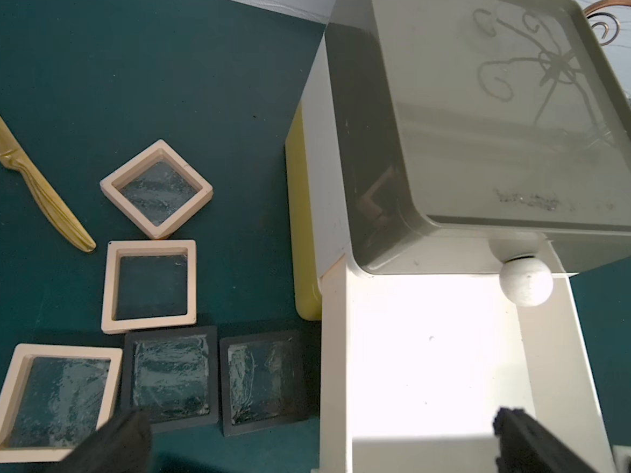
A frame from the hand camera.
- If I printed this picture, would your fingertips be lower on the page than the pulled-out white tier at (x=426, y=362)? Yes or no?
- Yes.
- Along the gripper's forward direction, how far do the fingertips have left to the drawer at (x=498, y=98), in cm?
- Looking down the gripper's axis, the fingertips are behind the drawer at (x=498, y=98) by 16.9cm.
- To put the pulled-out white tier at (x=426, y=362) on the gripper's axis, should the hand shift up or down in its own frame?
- To aim directly at the pulled-out white tier at (x=426, y=362), the end effector must shift, in its own frame, down.
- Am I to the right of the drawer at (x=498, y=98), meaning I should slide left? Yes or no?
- No
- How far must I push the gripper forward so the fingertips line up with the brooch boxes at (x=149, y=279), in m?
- The approach-axis offset between the TCP and the brooch boxes at (x=149, y=279) is 0.201m.
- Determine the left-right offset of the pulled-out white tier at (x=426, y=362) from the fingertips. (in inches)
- With respect to the gripper tips, the lateral displacement of the pulled-out white tier at (x=426, y=362) is 3.2in to the right.
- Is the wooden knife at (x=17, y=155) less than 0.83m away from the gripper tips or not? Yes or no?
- Yes
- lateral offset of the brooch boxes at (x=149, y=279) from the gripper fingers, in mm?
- The side-to-side move that centers the gripper on the brooch boxes at (x=149, y=279) is 152mm to the left.
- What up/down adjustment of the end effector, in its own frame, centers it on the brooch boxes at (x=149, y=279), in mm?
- In the end effector's frame, the vertical correction needed to align with the brooch boxes at (x=149, y=279) is 90mm down.
